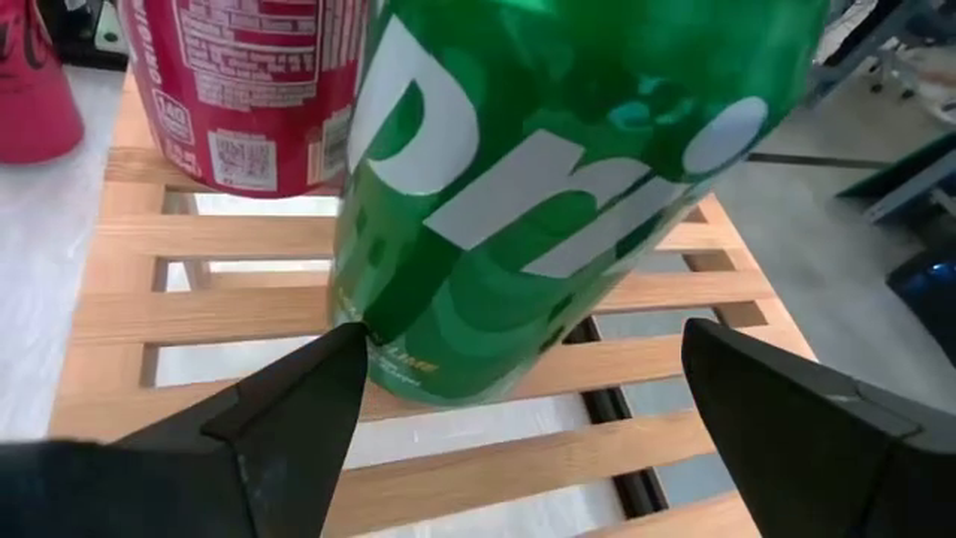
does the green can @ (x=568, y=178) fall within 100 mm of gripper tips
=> Yep.
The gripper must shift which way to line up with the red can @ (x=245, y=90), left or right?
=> Left.
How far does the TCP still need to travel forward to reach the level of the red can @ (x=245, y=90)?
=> Approx. 2.8 cm.
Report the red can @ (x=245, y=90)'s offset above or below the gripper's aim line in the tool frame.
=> Up 5.5 cm.
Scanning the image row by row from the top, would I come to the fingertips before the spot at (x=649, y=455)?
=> Yep.
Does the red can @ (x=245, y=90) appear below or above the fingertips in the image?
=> Above.
